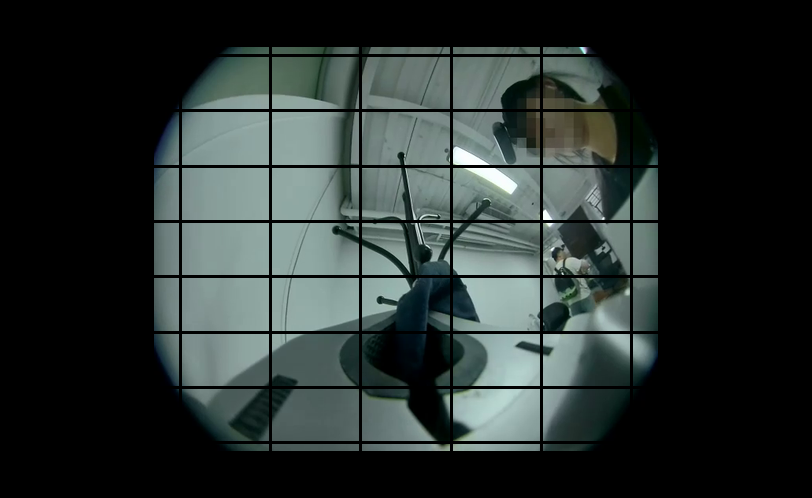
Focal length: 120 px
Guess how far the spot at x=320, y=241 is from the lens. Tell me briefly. Approximately 87.5 centimeters.
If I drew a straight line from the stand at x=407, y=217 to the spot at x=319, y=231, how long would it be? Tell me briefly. Just about 88.9 centimeters.
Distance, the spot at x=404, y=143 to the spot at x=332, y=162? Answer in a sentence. I'd say 81.5 centimeters.
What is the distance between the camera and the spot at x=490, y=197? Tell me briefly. About 175.9 centimeters.
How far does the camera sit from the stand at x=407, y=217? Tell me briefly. Looks like 33.5 centimeters.
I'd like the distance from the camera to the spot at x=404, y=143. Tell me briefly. Maybe 109.3 centimeters.
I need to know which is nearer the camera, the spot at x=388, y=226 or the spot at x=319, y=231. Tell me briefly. Looks like the spot at x=319, y=231.
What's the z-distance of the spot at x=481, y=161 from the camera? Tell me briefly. 102.4 centimeters, roughly.
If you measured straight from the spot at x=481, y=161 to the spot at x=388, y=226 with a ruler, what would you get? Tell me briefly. About 137.9 centimeters, straight-line.
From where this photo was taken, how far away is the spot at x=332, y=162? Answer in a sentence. That's 84.6 centimeters.
